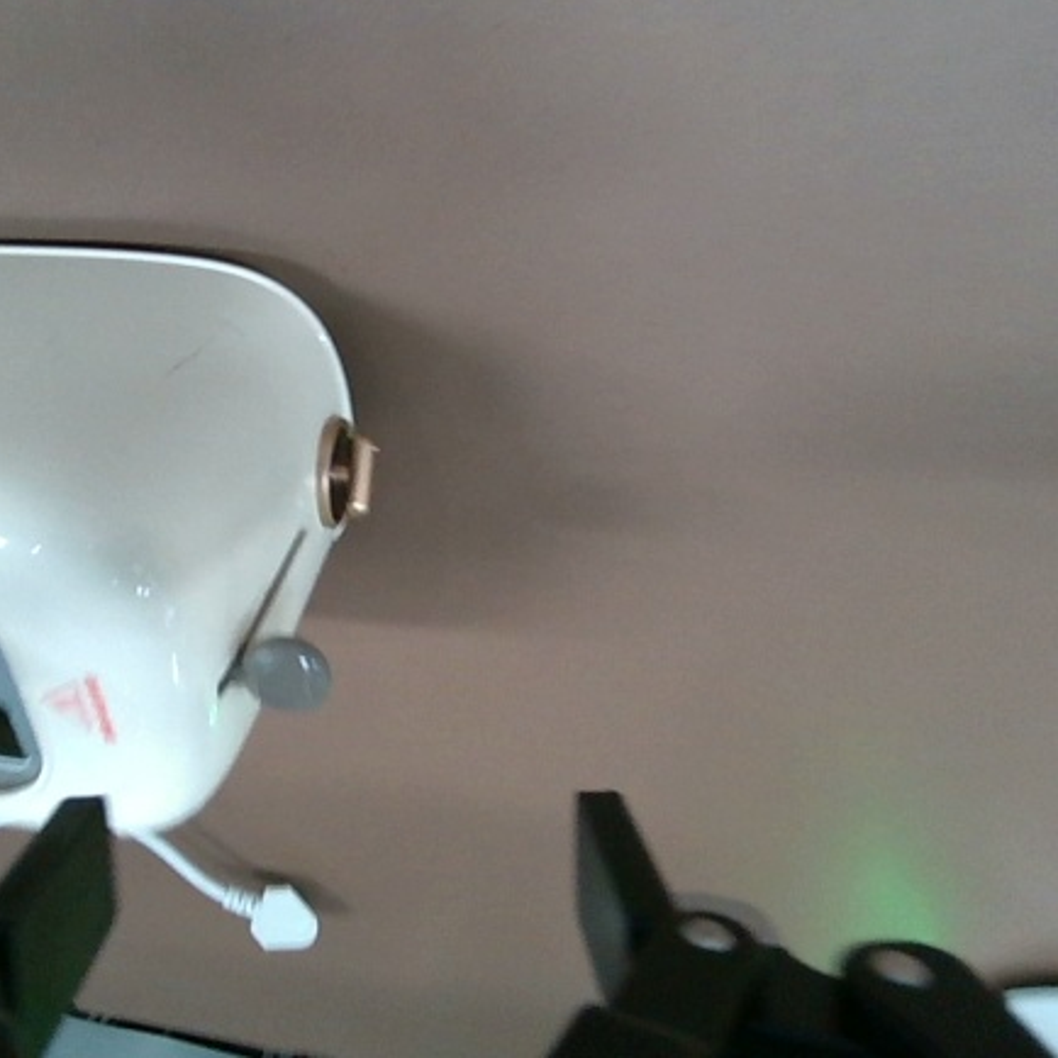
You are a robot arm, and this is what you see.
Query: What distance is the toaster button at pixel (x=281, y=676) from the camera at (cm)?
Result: 25
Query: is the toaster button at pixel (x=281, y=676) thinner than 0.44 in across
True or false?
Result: False.
